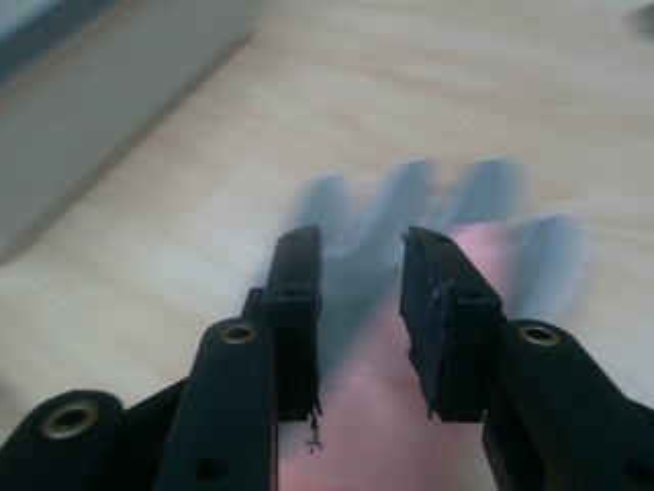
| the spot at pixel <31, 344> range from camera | 0.197 m |
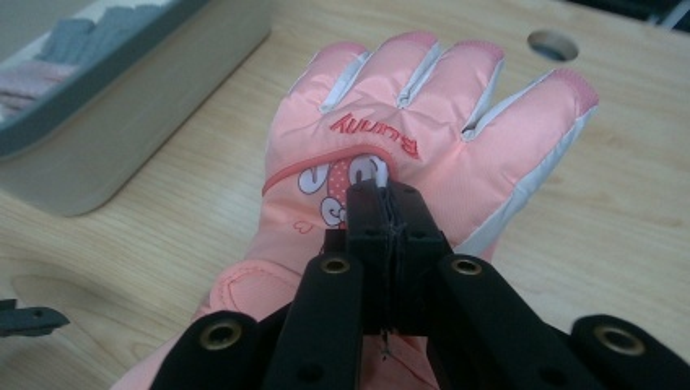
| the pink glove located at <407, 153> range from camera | 0.122 m |
